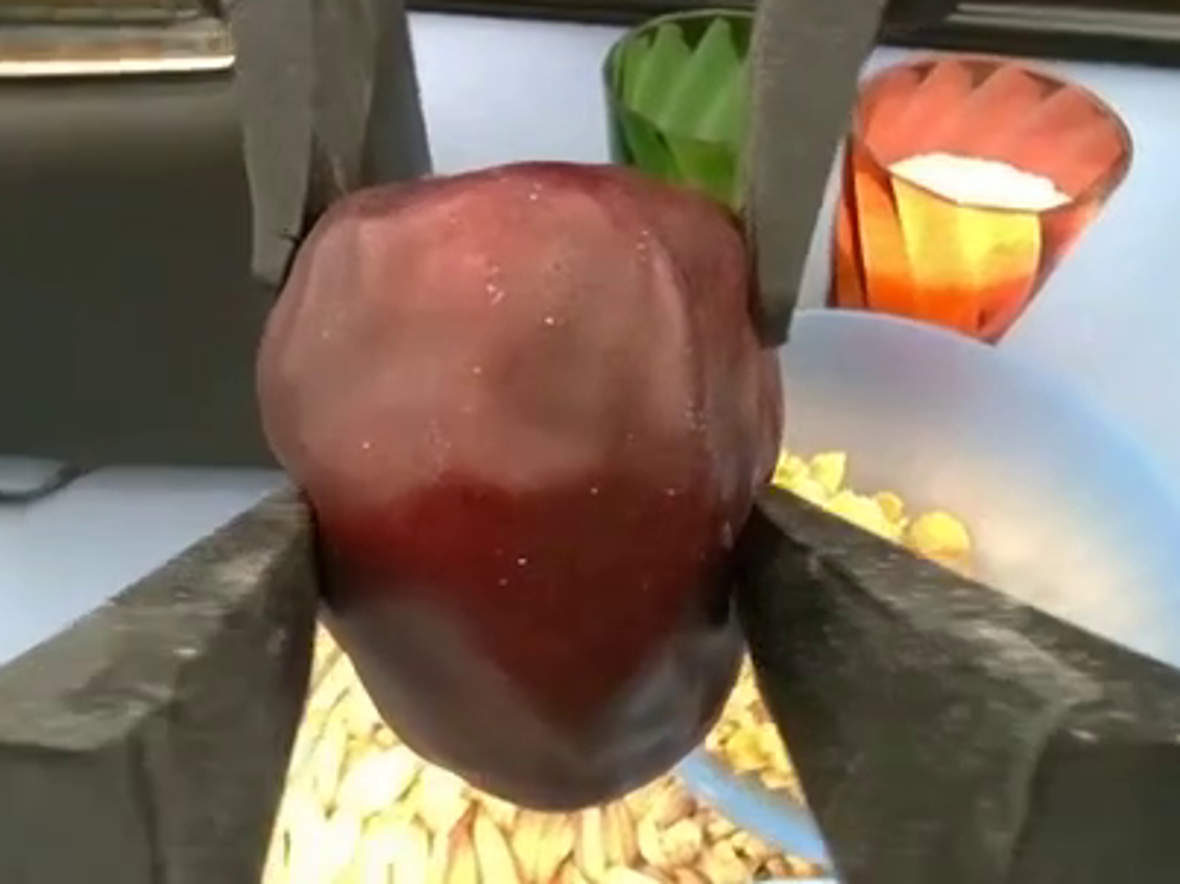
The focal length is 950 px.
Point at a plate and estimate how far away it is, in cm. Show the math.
Pixel: (964, 428)
Endpoints: (975, 560), (1085, 398)
Apparent size = √((1085 − 975)² + (560 − 398)²) = 196 px
Physical size ≈ 6.3 cm
Depth = focal length × physical size / apparent size = 950 × 6.3 / 196 = 30.5 cm
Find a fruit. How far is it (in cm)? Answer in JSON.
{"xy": [522, 373], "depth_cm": 8.3}
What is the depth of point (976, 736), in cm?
6.6
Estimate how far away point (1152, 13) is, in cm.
52.0
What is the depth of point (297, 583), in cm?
9.1
